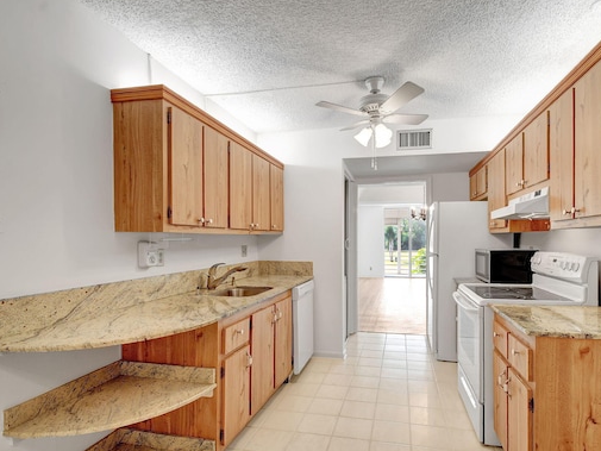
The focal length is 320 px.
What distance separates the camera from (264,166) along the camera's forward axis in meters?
3.34

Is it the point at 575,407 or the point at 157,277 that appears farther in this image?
the point at 157,277

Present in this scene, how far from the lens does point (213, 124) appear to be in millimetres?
2458

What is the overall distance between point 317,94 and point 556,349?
2.52 metres

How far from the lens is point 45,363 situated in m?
1.68

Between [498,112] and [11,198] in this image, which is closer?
[11,198]

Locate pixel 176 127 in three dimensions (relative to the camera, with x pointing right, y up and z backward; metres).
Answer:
(-0.74, 0.59, -2.07)

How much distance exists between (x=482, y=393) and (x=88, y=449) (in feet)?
7.80

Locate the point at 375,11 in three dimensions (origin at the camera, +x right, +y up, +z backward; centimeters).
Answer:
(43, 120, -180)

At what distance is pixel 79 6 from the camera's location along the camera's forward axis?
190 centimetres

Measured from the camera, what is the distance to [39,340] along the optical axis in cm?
144

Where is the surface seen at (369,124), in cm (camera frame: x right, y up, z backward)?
(62, 88, -279)

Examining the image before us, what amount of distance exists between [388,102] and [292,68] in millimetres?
775

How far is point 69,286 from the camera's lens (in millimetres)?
1794

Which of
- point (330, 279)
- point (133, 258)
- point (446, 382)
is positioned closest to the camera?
point (133, 258)

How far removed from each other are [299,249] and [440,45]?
2439 mm

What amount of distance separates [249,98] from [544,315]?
282 cm

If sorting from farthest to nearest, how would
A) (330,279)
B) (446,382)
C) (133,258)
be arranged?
1. (330,279)
2. (446,382)
3. (133,258)

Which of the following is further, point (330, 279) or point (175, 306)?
point (330, 279)

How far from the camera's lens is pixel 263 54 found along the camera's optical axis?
2.30 metres

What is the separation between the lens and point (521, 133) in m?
2.38

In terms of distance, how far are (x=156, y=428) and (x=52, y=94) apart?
1.91 meters

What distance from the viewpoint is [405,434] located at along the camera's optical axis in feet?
7.13
